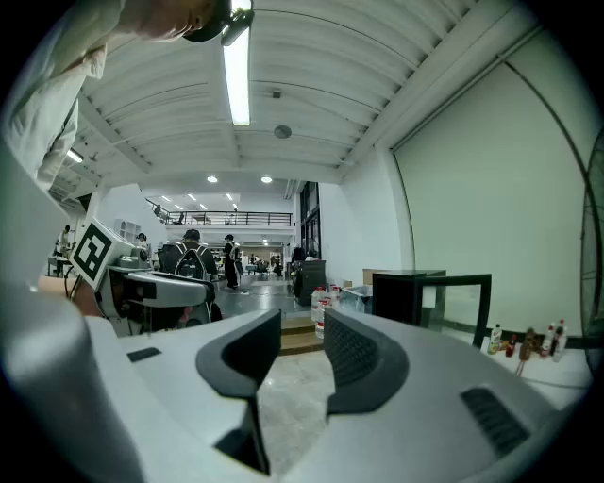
Query: What's the 3D distance the point at (407, 208) to the point at (377, 166)? Round it.
Result: ~0.7m
Query: What's the 3D distance the point at (323, 167) to the point at (381, 189)? Round it.
Result: ~1.3m
Query: What's the 3D distance the point at (294, 135) to the point at (221, 150)? Round it.
Result: ~1.2m
Query: closer to camera: the point at (323, 167) or the point at (333, 226)?
Result: The point at (323, 167)
Query: Tell me which of the point at (221, 150) and the point at (407, 208) sits nearer to the lens.
Result: The point at (407, 208)
Query: Please report the distance between the lens and the point at (294, 135). Round it.
Result: ~1.8m
